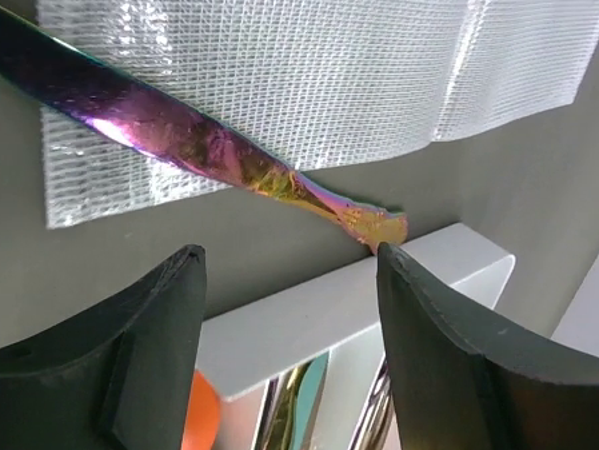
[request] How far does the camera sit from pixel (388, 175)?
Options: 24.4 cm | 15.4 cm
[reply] 24.4 cm
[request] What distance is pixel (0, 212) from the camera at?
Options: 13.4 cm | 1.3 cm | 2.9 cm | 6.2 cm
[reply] 13.4 cm
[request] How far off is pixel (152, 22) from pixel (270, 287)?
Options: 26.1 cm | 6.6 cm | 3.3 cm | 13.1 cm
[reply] 13.1 cm
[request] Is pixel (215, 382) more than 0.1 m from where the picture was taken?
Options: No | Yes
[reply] Yes
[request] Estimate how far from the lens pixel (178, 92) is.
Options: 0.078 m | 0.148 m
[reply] 0.148 m
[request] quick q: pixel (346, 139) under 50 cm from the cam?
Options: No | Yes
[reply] Yes
